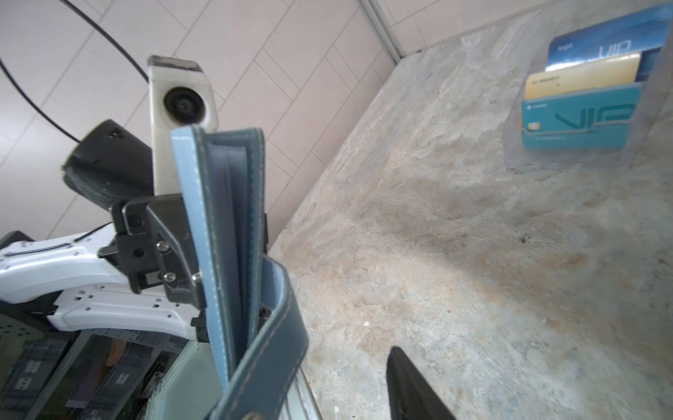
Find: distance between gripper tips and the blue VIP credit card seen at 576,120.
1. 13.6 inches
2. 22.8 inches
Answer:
1
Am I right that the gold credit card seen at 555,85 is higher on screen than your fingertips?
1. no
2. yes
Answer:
2
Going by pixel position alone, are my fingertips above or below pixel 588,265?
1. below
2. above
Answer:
1
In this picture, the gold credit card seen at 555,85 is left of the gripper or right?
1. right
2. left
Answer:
1
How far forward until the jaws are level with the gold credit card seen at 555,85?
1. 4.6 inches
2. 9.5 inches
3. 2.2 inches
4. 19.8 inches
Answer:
2
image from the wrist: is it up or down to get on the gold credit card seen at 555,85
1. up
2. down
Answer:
1
